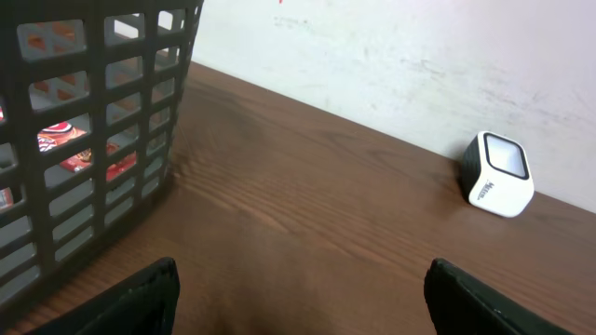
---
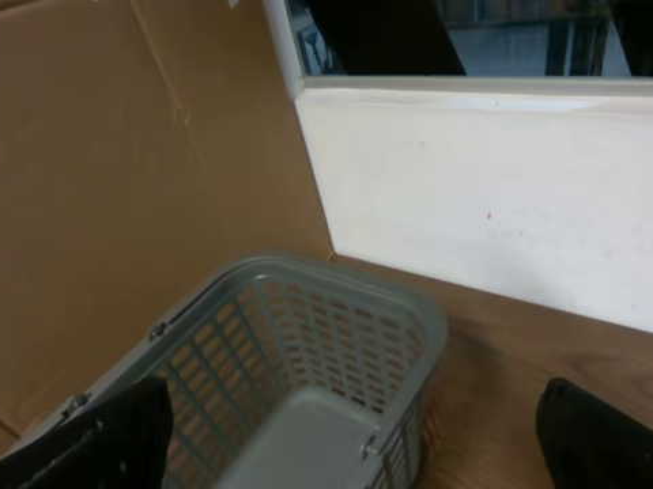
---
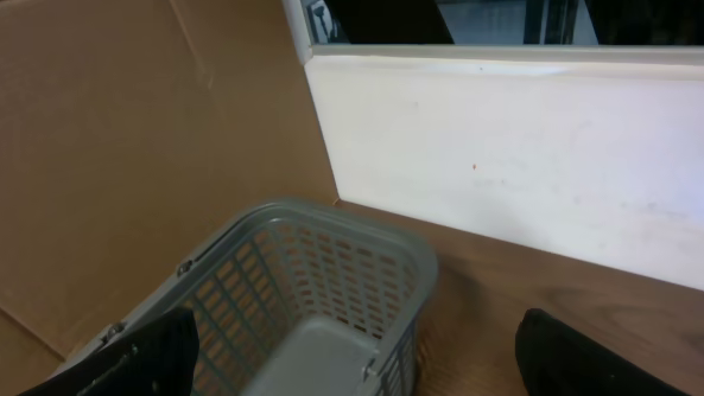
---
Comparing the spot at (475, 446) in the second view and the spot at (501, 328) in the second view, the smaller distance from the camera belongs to the spot at (475, 446) in the second view.
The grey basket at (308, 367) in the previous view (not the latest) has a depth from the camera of 66 cm.
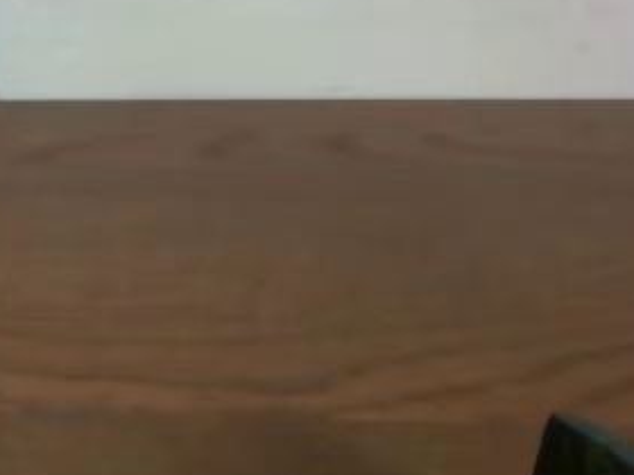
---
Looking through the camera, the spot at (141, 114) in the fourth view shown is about 57 cm away.
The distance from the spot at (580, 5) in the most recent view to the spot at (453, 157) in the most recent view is 16 cm.
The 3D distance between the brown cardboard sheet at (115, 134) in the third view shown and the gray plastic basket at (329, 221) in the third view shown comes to 31 cm.
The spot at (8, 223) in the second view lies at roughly 48 cm from the camera.
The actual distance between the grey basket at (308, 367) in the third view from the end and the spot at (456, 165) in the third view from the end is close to 39 cm.
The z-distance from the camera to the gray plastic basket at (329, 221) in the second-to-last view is 52 cm.
